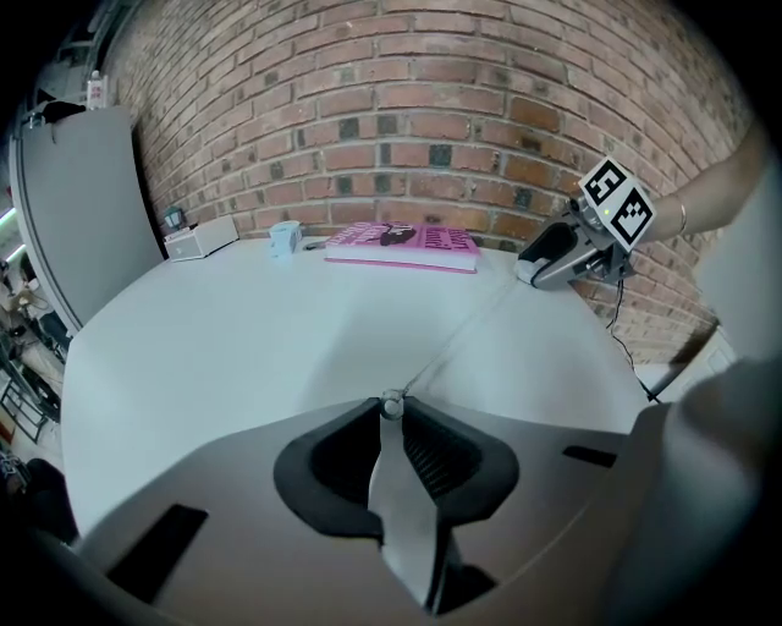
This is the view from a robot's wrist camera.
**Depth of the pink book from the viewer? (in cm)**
25.1 cm.

